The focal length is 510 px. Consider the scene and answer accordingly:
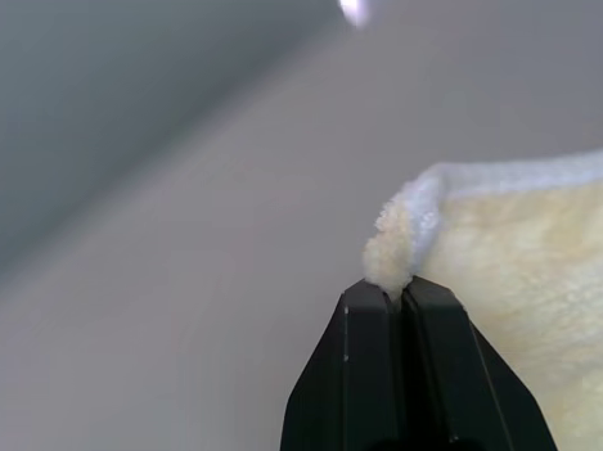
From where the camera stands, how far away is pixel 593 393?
10.2cm

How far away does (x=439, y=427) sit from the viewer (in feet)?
0.20

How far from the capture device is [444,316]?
0.241ft

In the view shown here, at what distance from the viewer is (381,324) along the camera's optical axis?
0.07 metres

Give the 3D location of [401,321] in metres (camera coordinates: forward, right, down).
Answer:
(0.081, 0.016, 0.016)

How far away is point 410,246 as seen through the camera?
90 mm

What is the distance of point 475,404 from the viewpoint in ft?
0.20

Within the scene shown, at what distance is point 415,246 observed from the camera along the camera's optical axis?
3.57 inches

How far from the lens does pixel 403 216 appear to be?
9.3cm

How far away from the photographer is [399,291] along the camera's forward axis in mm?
86

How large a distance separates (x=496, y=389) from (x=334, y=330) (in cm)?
2.5

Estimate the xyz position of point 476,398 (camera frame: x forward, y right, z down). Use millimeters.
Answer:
(62, 22, 22)

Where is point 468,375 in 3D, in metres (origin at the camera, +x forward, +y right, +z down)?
(0.064, 0.022, 0.020)
